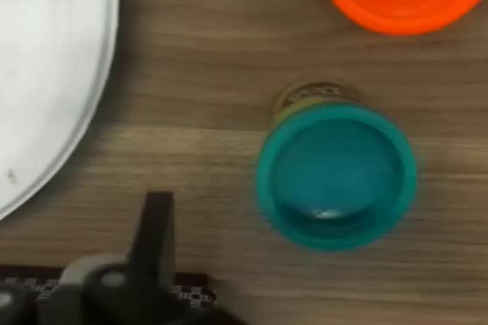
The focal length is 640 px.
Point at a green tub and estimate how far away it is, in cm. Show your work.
Pixel: (337, 176)
Edges: (309, 248), (363, 105)
Size in the image = √((363 − 309)² + (248 − 105)²) = 153 px
Actual size ≈ 5.1 cm
Depth = focal length × actual size ÷ size in the image = 640 × 5.1 ÷ 153 = 21.3 cm
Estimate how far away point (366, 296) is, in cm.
28.5
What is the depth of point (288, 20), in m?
0.241
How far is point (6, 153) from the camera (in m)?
0.249
